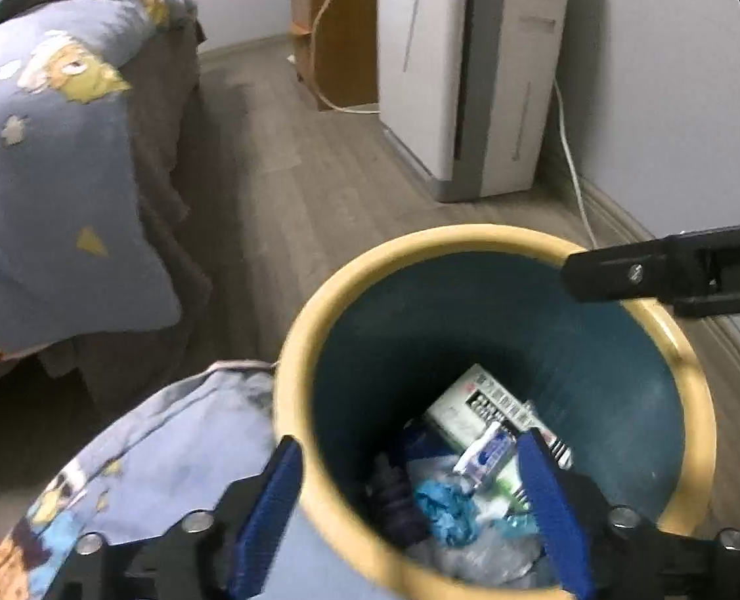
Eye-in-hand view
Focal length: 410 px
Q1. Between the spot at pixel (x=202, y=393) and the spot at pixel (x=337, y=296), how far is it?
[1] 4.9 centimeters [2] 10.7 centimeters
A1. 2

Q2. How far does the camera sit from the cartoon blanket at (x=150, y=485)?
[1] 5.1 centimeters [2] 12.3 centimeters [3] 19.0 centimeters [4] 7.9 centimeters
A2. 3

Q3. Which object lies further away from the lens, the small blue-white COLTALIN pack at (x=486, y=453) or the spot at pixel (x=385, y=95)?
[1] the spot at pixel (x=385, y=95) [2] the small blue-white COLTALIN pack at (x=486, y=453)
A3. 1

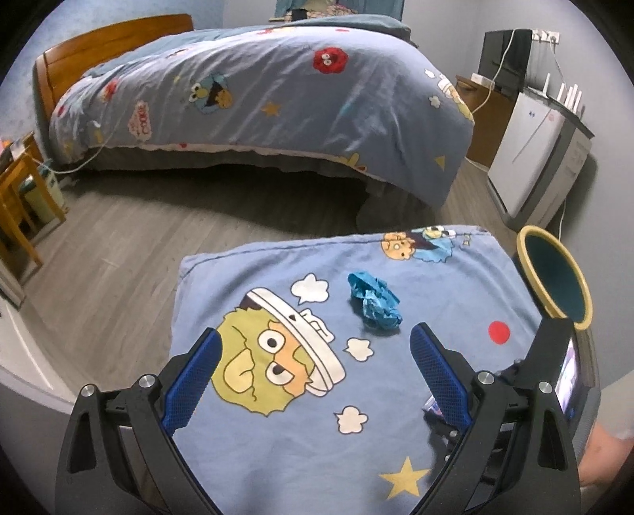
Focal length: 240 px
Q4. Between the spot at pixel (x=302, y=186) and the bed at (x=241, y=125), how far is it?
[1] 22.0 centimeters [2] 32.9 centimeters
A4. 2

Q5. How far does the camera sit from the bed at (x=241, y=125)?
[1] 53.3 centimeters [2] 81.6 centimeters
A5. 1

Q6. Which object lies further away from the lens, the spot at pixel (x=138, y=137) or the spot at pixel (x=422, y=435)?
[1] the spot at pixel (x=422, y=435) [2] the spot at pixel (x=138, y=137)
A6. 2

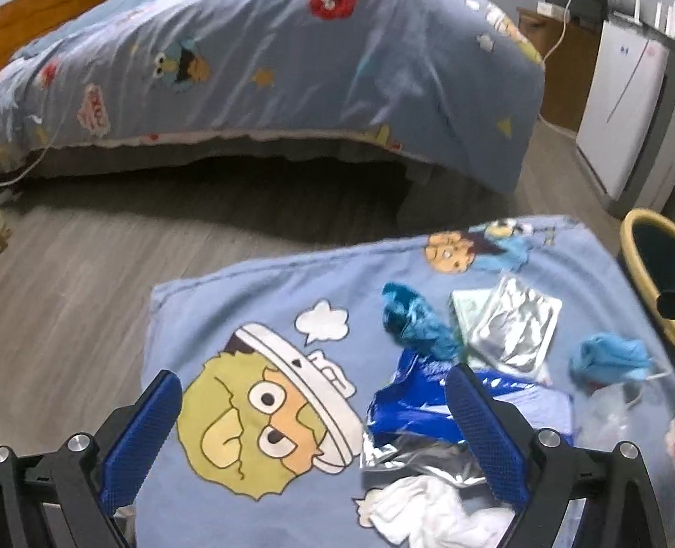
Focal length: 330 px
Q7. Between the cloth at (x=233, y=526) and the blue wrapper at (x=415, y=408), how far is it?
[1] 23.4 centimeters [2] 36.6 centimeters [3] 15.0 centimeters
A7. 3

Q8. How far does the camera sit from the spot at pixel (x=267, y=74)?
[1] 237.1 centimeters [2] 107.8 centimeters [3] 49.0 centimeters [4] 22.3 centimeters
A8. 3

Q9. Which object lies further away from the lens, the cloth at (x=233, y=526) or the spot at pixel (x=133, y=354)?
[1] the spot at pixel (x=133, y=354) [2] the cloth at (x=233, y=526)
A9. 1

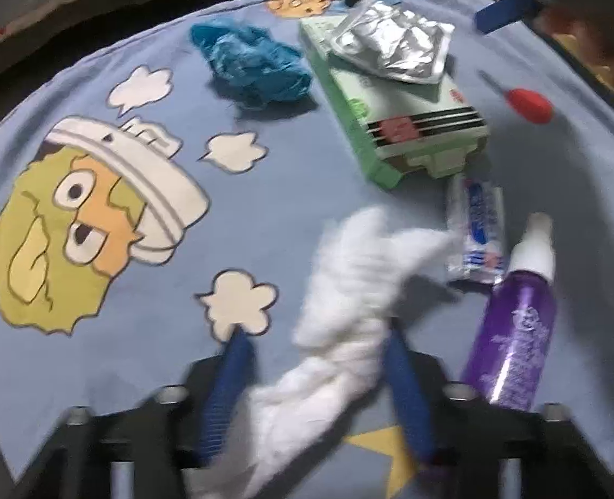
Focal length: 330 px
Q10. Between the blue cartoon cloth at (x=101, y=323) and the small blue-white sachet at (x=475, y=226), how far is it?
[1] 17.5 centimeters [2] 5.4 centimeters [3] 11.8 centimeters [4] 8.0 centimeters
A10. 1

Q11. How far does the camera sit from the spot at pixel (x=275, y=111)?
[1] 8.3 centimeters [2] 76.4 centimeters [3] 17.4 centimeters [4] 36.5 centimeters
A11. 3

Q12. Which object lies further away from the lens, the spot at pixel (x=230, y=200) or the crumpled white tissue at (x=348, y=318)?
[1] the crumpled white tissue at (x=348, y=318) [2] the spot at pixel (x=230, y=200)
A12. 2

